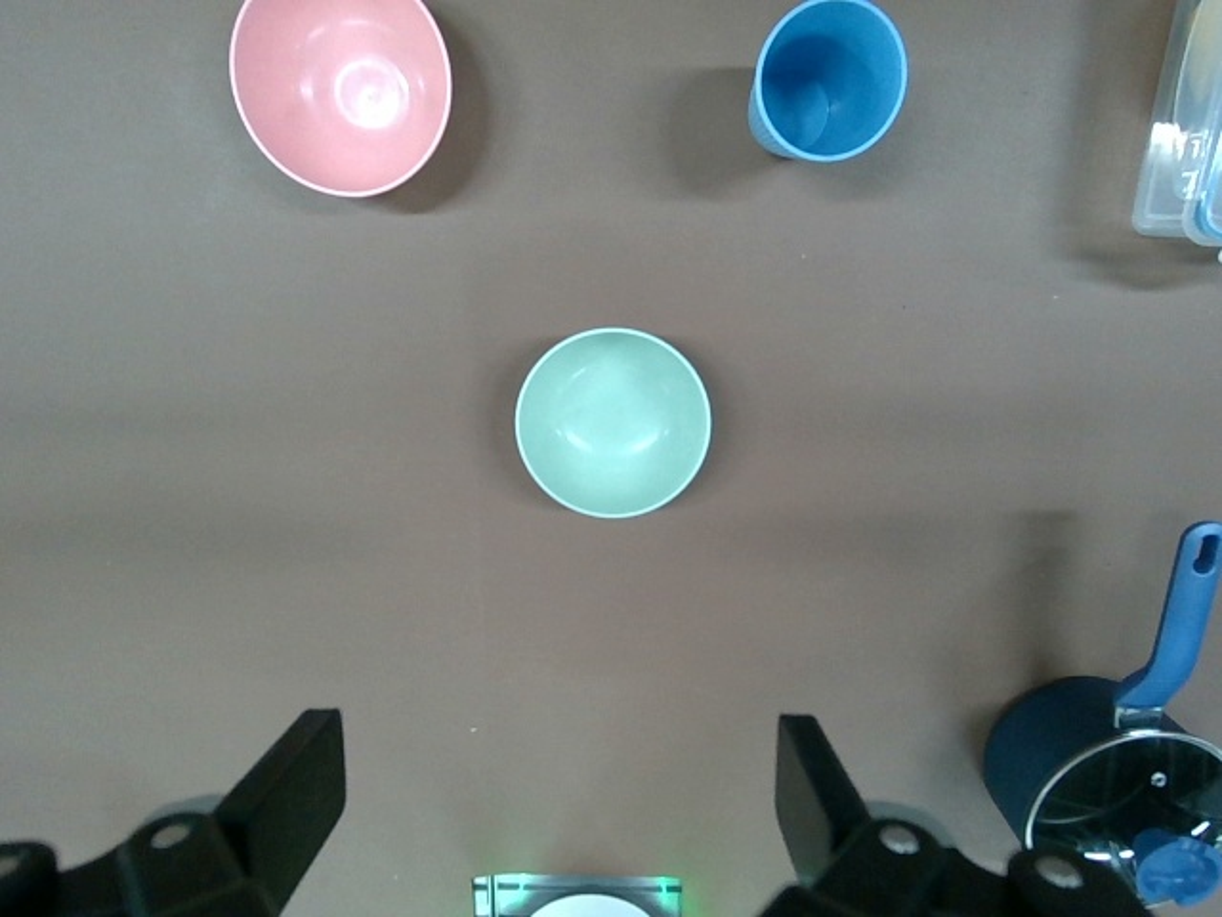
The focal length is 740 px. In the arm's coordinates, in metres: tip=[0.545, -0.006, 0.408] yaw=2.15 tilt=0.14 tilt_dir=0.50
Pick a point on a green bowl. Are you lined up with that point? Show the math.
Green bowl: pixel (613, 421)
Where the gripper would land: (602, 400)
Offset right in the image ~ 0.009 m
Offset up in the image ~ -0.015 m
Image right, in the arm's axes = (cos(yaw), sin(yaw)) = (cos(2.15), sin(2.15)) = (-0.547, 0.837)
Image up, in the arm's axes = (-sin(yaw), cos(yaw)) = (-0.837, -0.547)
Move = offset right * image right + offset up * image up = 0.009 * (-0.547, 0.837) + (-0.015) * (-0.837, -0.547) = (0.008, 0.016) m
Goal = tip + move = (0.545, -0.006) + (0.008, 0.016) = (0.553, 0.010) m
Length of the move = sqrt(0.008**2 + 0.016**2) = 0.018 m
Lined up (within 0.02 m)? 0.018 < 0.02, so yes
